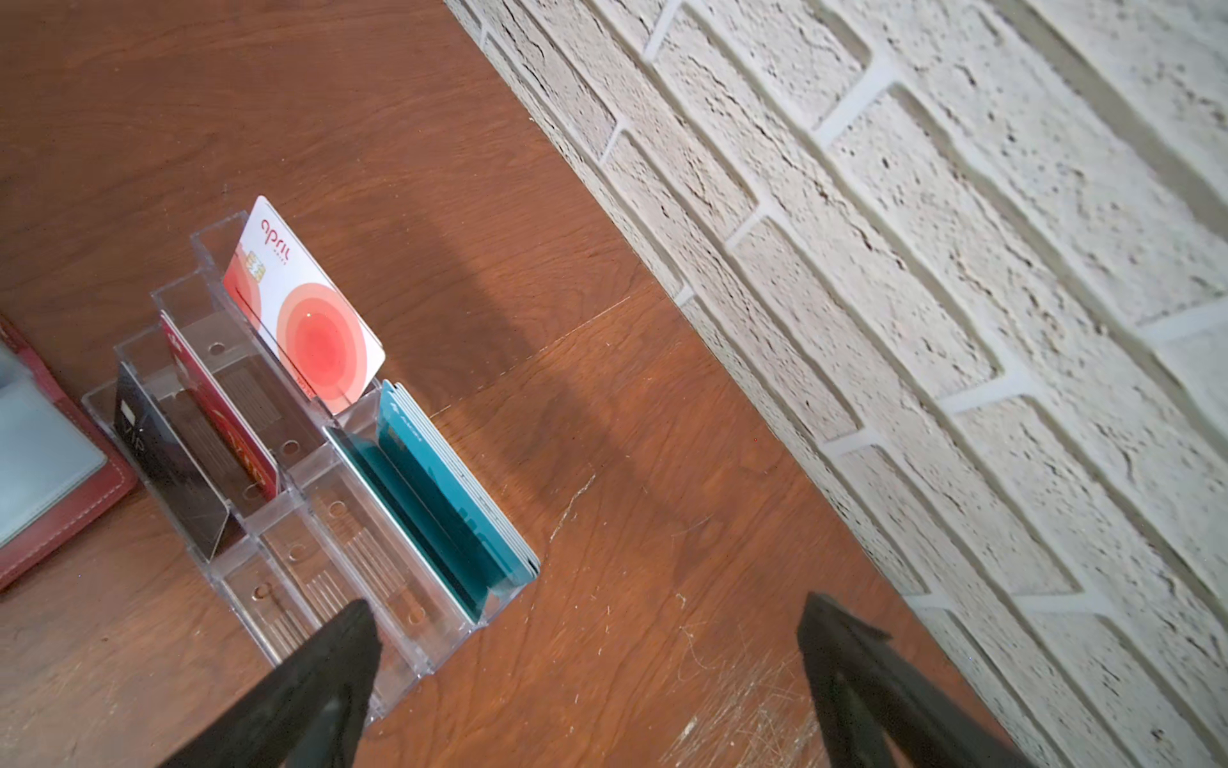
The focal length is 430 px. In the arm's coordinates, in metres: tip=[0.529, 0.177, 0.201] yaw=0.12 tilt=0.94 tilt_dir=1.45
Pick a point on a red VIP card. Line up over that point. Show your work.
Red VIP card: at (215, 404)
Going straight down, the gripper lands at: (484, 599)
Error right in the image ≈ -0.135 m
Error up in the image ≈ 0.078 m
Image right, in the arm's axes = (cos(yaw), sin(yaw)) = (cos(0.12), sin(0.12)) = (0.993, 0.120)
Image up, in the arm's axes = (-sin(yaw), cos(yaw)) = (-0.120, 0.993)
Move = error right × image right + error up × image up = -0.135 × (0.993, 0.120) + 0.078 × (-0.120, 0.993) = (-0.143, 0.061) m
New position = tip + move = (0.529, 0.177) + (-0.143, 0.061) = (0.386, 0.238) m
Distance to move = √((-0.143)² + 0.061²) = 0.155 m
Already lined up (within 0.02 m)? 0.155 ≥ 0.02, so no
